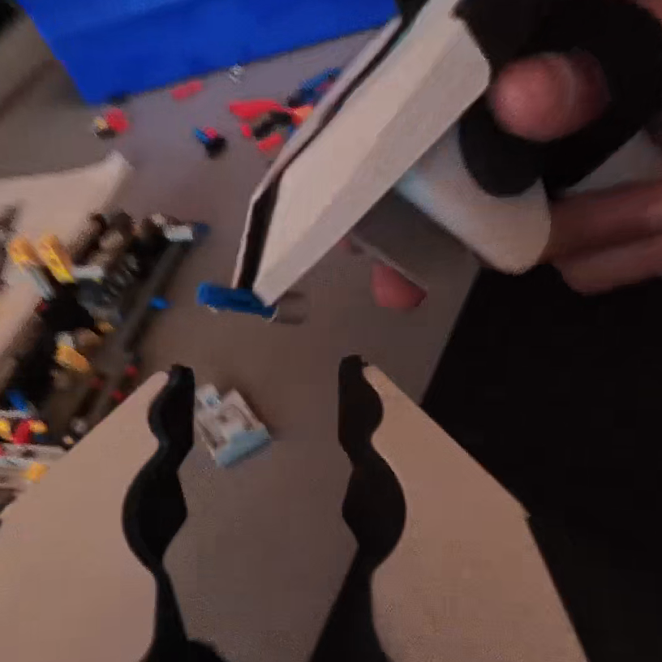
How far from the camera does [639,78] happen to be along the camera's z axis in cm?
16.1

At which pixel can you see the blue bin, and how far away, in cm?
(220, 11), 52.0 cm

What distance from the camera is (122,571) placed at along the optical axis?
0.258 feet

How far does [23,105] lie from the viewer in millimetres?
627

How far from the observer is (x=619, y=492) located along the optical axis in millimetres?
190

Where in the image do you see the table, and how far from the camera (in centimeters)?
(324, 517), 23.0 centimeters

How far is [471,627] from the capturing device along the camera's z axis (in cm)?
7.4

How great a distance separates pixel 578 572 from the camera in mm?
84

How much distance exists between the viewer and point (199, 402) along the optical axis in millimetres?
285

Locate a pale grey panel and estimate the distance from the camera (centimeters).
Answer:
(232,424), 26.6 centimeters

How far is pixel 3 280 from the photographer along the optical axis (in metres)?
0.408
